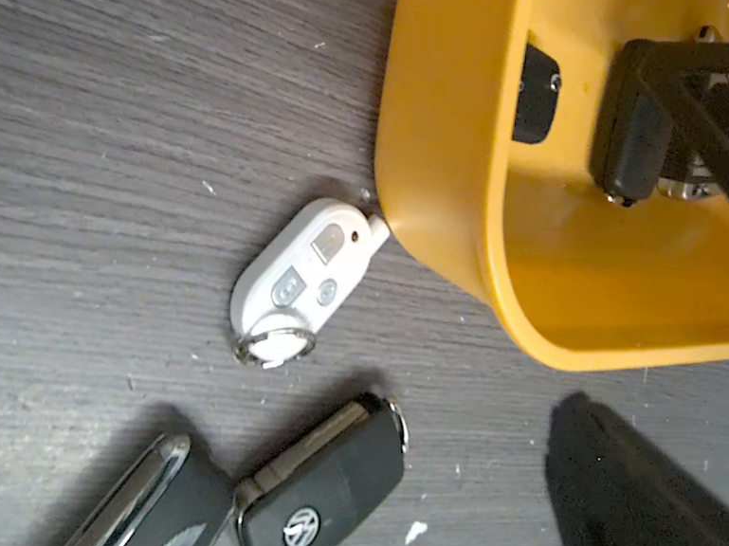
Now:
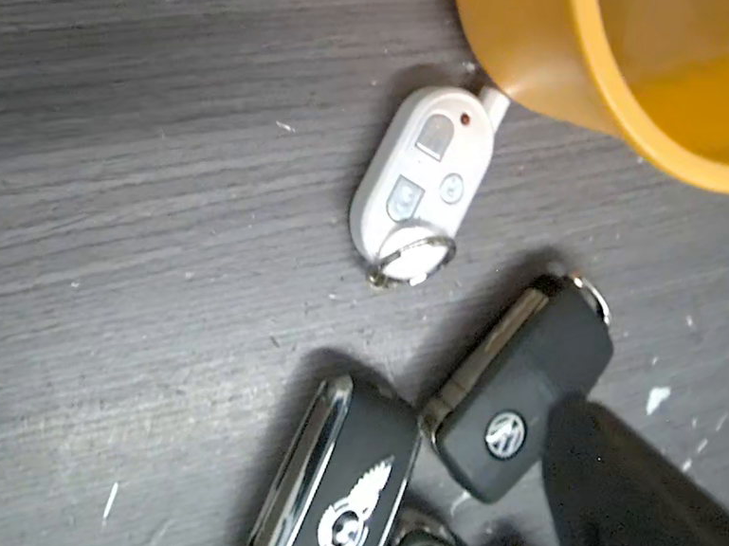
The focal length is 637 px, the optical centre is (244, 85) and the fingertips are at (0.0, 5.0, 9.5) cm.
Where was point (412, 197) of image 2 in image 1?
[294, 288]
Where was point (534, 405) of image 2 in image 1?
[332, 507]
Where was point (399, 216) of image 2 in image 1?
[279, 302]
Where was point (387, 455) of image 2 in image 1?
[200, 522]
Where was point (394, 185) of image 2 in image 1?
[284, 273]
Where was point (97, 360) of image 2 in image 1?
out of view
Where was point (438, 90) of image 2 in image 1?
[340, 204]
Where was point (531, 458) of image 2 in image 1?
out of view
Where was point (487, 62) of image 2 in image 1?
[384, 195]
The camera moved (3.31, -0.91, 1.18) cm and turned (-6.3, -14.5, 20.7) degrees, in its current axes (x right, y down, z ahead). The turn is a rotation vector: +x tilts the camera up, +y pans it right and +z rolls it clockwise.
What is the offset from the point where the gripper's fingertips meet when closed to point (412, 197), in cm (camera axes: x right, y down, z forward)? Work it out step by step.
In image 1: (294, 288)
Lens distortion: small
Without the rotation = (294, 288) rotated by (6.3, 14.5, -20.7) degrees = (517, 164)
Parallax in x = 517 - 412 = 105 px
Pixels from centre = 517 - 244 = 273 px
Depth = (focal length * move right - pixels from centre * move ahead) / parallax = (637 * 3.31 - 273 * 1.18) / 105 = (2108.47 - 322.14) / 105 = 1786.33 / 105 = 17.0 cm
Right of the camera ~ 4.5 cm
Down from the camera ~ 2.8 cm
Offset = (right, down, depth) - fingertips = (4.5, 2.8, 17.0) - (0.0, 5.0, 9.5) = (4.5, -2.2, 7.5) cm
Between the fingers? no
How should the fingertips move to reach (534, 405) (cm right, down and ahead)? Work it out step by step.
In image 1: (332, 507)
Lens distortion: small, but non-square pixels can throw off triangulation
Estimated depth ~ 18.6 cm
Right of the camera ~ 8.5 cm
Down from the camera ~ 8.8 cm
Offset = (right, down, depth) - fingertips = (8.5, 8.8, 18.6) - (0.0, 5.0, 9.5) = (8.5, 3.8, 9.1) cm
Between the fingers? no
